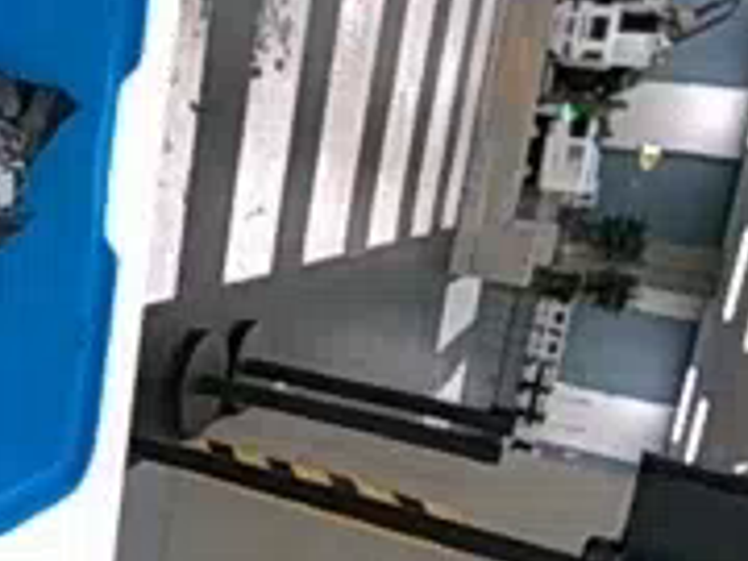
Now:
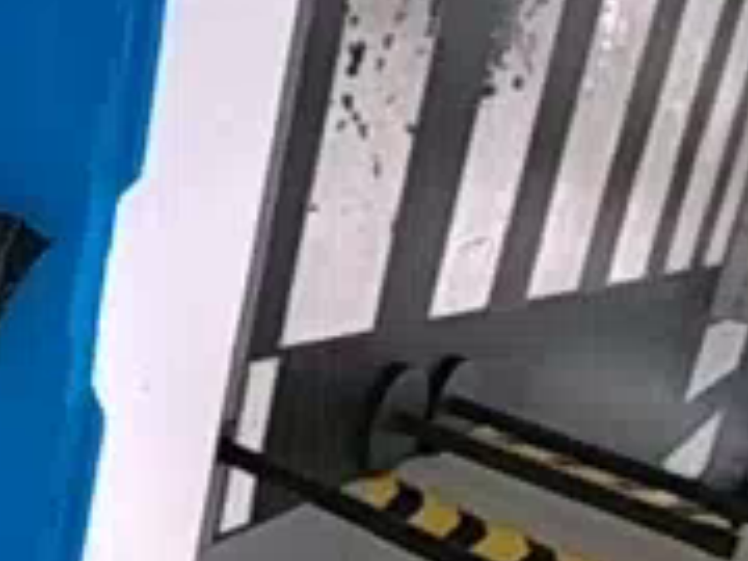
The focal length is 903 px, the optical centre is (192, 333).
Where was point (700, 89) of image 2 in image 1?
[425, 71]
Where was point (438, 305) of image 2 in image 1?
[229, 272]
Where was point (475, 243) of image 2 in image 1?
[256, 213]
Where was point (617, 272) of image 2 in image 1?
[373, 236]
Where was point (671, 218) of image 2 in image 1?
[412, 186]
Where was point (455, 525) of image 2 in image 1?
[269, 465]
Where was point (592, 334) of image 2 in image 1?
[358, 294]
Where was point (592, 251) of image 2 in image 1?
[352, 218]
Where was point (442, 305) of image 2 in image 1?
[233, 272]
